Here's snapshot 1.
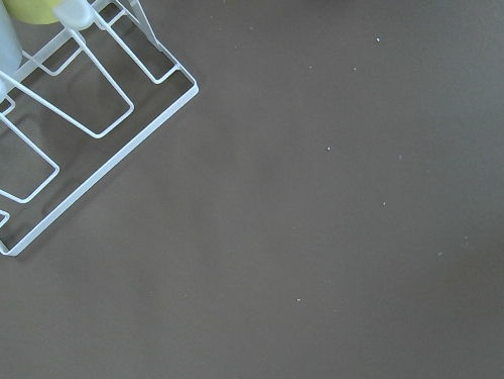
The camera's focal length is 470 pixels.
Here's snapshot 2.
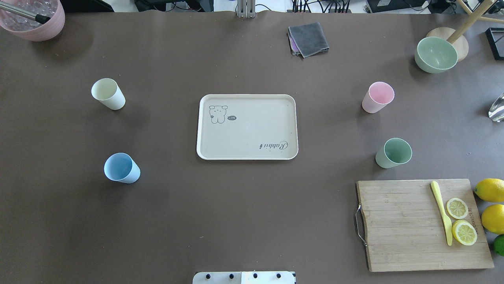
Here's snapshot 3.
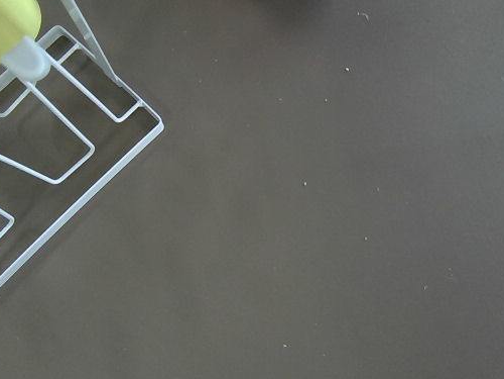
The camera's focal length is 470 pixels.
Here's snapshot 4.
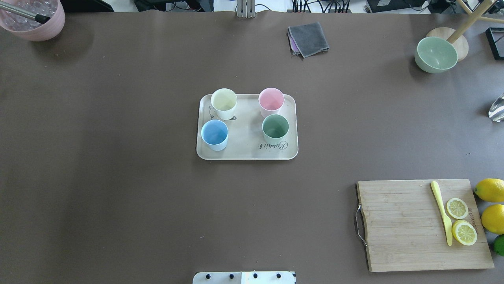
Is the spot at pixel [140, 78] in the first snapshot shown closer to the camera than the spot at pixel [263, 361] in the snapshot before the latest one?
no
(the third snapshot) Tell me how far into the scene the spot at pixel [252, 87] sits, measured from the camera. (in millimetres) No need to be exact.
about 411 millimeters
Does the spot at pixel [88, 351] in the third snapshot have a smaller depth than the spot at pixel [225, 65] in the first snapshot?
yes
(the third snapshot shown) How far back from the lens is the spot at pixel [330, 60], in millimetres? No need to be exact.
about 420 millimeters
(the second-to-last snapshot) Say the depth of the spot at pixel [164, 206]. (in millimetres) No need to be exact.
about 383 millimeters
